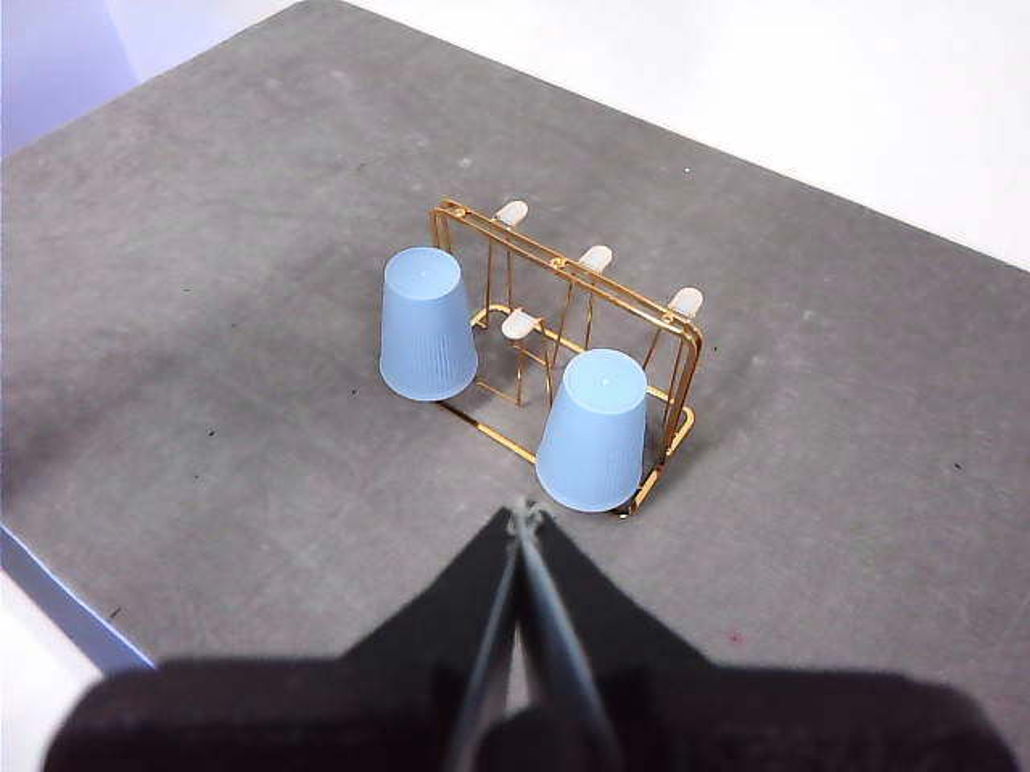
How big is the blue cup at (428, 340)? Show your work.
Actual size ≈ 12.2 cm
Edge pixels: (428, 248), (428, 399)
Size in the image = 399 - 248 = 151 px
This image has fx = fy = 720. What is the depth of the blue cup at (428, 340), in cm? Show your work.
Distance from the camera = focal length · actual size / size in the image = 720 · 12.2 / 151 = 58.2 cm
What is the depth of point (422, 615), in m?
0.09
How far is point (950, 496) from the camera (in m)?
0.60
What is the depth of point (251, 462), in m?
0.60
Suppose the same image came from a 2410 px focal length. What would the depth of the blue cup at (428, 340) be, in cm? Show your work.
Distance from the camera = focal length · actual size / size in the image = 2410 · 12.2 / 151 = 194.7 cm
